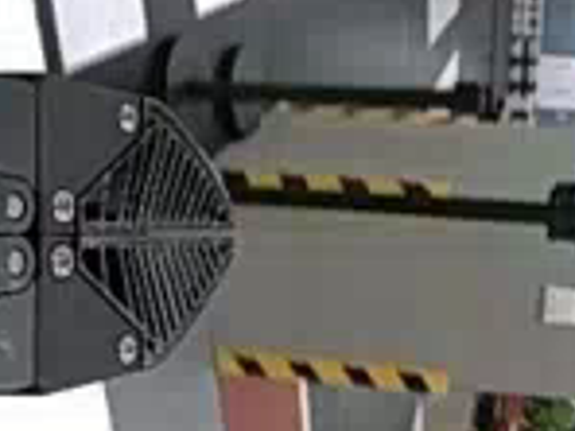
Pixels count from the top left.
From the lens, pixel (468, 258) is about 257.6 cm away.
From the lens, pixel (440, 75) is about 741.9 cm away.
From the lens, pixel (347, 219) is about 265.5 cm away.
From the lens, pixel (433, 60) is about 708.4 cm away.
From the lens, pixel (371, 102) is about 247.7 cm away.
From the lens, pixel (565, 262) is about 248.0 cm away.
